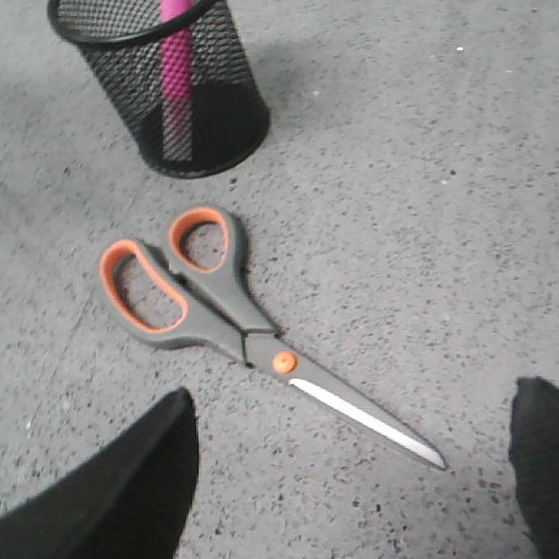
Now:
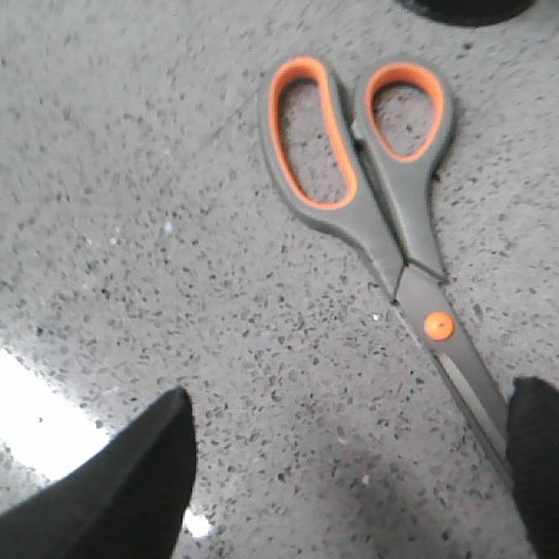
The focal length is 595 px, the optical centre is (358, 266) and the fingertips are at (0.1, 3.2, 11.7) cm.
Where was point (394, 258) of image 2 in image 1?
[232, 335]
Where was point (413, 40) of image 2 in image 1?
[195, 195]
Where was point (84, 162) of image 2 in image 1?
out of view
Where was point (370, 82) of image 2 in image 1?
[170, 233]
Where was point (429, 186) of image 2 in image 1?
[240, 278]
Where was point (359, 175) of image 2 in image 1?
[187, 296]
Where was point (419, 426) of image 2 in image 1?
[304, 439]
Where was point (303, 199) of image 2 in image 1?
[154, 331]
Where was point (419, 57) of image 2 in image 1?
[202, 203]
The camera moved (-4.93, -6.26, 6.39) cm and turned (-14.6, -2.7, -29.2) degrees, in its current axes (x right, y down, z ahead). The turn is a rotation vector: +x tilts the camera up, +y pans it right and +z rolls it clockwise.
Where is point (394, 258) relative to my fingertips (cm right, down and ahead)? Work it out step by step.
In image 1: (232, 335)
Lens distortion: small
With the camera's turn undone = (232, 335) rotated by (14.6, 2.7, 29.2) degrees = (279, 125)
Shift in y = 125 − 258 = -133 px
Pixels from centre = 125 − 266 = -141 px
Depth = (focal length × move down − pixels from centre × move ahead) ÷ shift = (595 × (-6.26) − (-141) × 6.39) ÷ (-133) = (-3724.7 − (-900.99)) ÷ (-133) = -2823.71 ÷ (-133) = 21.2 cm
Right of the camera = (x − centre x) × depth ÷ focal length = (394 − 358) × 21.2 ÷ 595 = 1.3 cm
Down from the camera = (y − centre y) × depth ÷ focal length = (258 − 266) × 21.2 ÷ 595 = -0.3 cm
From the fingertips = (right, down, depth) − fingertips = (1.3, -0.3, 21.2) − (0.1, 3.2, 11.7) = (1.2, -3.5, 9.5) cm
If I closed now, would that point be between the fingertips? no
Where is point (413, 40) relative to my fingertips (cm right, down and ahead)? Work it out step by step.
In image 1: (195, 195)
Lens distortion: small
With the camera's turn undone = (195, 195) rotated by (14.6, 2.7, 29.2) degrees = (311, -30)
Shift in x = 311 − 413 = -102 px
Pixels from centre = 311 − 358 = -47 px
Depth = (focal length × move right − pixels from centre × move ahead) ÷ shift = (595 × (-4.93) − (-47) × 6.39) ÷ (-102) = (-2933.35 − (-300.33)) ÷ (-102) = -2633.02 ÷ (-102) = 25.8 cm
Right of the camera = (x − centre x) × depth ÷ focal length = (413 − 358) × 25.8 ÷ 595 = 2.4 cm
Down from the camera = (y − centre y) × depth ÷ focal length = (40 − 266) × 25.8 ÷ 595 = -9.8 cm
From the fingertips = (right, down, depth) − fingertips = (2.4, -9.8, 25.8) − (0.1, 3.2, 11.7) = (2.3, -13.0, 14.1) cm
If I closed now, would that point be between the fingertips? no
